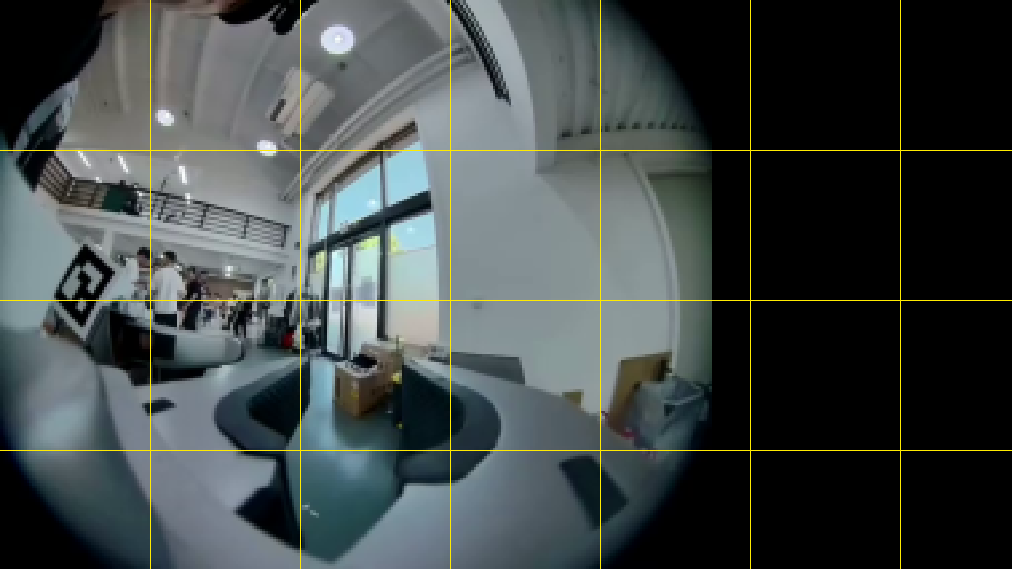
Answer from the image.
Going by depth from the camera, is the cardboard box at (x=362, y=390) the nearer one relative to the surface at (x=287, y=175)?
yes
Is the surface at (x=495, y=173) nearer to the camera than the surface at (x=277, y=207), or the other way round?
the surface at (x=495, y=173)
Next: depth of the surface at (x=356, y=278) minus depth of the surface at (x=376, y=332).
~0.54 m
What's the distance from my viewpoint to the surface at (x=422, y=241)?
~2.13 m
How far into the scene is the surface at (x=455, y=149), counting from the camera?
~1.52 m
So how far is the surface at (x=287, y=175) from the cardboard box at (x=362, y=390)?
~6.08 m
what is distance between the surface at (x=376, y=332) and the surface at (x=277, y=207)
~4.70 m
